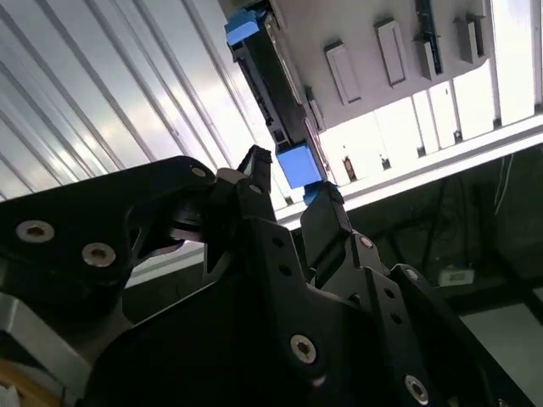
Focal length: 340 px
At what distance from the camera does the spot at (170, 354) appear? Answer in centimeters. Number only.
6.2
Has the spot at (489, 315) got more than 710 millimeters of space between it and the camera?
yep
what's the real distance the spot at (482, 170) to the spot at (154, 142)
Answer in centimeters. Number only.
134.2
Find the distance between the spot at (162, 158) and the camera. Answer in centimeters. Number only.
38.3
